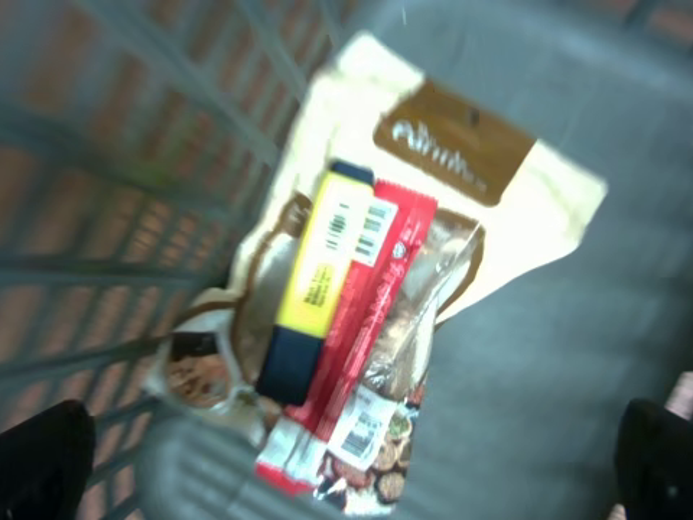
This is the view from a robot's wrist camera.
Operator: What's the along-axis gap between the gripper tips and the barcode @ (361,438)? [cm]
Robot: 9.3 centimetres.
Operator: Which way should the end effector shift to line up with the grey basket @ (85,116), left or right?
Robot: Left.
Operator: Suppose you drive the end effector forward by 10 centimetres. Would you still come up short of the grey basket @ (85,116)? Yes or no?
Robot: No.
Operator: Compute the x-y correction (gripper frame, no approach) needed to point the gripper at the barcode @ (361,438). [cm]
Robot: 1.0 centimetres to the right, 10.2 centimetres down.
